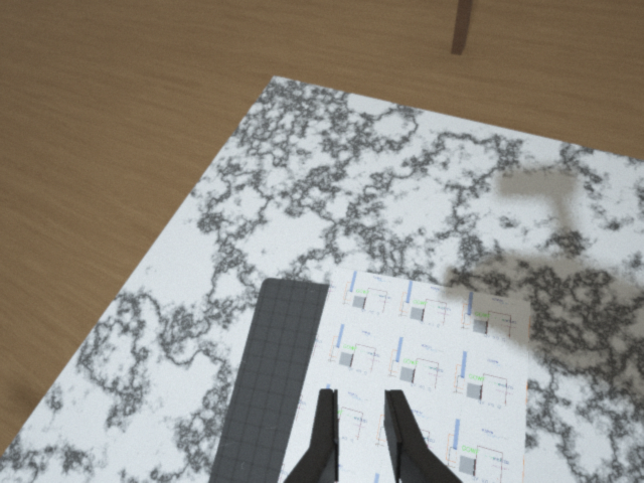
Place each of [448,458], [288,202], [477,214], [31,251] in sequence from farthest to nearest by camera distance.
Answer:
1. [31,251]
2. [288,202]
3. [477,214]
4. [448,458]

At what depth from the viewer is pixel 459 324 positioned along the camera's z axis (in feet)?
1.262

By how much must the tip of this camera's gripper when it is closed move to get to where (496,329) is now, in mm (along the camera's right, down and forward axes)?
(164, 34, 252)

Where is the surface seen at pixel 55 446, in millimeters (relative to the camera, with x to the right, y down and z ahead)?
(-293, 225, 408)

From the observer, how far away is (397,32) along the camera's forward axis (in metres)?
1.713

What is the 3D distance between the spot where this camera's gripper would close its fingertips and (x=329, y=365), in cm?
27.7

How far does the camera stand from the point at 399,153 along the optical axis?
0.495 meters

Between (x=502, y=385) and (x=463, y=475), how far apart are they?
0.088 m

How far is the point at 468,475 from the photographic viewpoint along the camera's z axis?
328 mm

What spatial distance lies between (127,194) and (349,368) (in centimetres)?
150.8

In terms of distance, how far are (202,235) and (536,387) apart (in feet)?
1.364

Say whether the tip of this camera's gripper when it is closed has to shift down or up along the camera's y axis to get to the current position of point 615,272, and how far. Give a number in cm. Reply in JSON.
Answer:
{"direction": "up", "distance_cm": 2.4}

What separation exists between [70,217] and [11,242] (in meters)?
0.275

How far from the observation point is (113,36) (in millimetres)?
2138

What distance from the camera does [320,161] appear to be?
1.683 feet

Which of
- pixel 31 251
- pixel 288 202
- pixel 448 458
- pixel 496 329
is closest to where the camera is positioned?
pixel 448 458

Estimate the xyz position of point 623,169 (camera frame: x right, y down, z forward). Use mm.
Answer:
(348, -83, 428)

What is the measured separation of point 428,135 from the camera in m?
0.499

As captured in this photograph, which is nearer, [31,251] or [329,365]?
[329,365]

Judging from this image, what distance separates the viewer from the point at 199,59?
6.219 ft

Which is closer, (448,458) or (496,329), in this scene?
(448,458)

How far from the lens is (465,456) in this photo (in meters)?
0.335

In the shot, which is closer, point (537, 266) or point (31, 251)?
point (537, 266)

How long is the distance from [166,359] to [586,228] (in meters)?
0.493

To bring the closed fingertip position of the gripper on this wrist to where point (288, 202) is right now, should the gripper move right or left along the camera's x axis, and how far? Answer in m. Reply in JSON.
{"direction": "left", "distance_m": 0.058}

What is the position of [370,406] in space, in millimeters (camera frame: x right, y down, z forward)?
(48, 163, 367)

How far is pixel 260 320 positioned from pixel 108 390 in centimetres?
19.1
